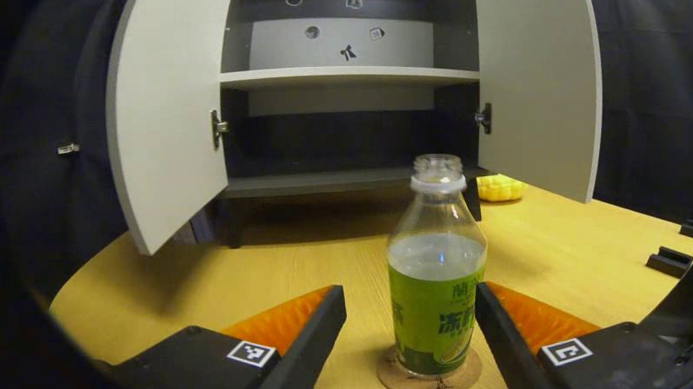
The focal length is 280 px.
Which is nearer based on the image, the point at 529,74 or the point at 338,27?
the point at 529,74

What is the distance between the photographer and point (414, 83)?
1.798 ft

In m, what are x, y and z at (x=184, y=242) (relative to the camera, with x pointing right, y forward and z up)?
(-0.349, 0.514, -0.125)

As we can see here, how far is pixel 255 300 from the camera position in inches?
13.76

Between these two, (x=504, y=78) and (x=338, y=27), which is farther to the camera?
(x=338, y=27)

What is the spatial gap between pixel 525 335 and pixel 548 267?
35.4 centimetres

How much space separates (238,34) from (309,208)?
48.9 cm

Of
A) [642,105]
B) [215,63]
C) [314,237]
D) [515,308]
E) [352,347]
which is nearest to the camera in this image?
[515,308]

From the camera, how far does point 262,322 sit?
111 millimetres

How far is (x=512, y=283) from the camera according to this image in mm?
322

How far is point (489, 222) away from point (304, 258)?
0.371 meters

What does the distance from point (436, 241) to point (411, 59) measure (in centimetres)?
67.3

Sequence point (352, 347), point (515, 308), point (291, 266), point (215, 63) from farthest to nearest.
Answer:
point (291, 266), point (215, 63), point (352, 347), point (515, 308)

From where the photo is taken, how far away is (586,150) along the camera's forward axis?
0.758 feet

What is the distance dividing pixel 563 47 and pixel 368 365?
48.1cm

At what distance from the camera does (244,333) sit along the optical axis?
0.328ft

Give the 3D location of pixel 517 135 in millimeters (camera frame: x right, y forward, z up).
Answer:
(256, 352, 97)

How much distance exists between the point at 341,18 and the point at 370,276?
0.686m

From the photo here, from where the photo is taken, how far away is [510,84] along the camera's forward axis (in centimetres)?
34.1

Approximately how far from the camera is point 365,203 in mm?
711

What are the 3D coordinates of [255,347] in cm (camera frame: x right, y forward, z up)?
(-3.7, 8.5, -6.5)

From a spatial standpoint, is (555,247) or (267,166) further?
(267,166)

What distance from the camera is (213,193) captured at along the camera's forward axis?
14.81 inches
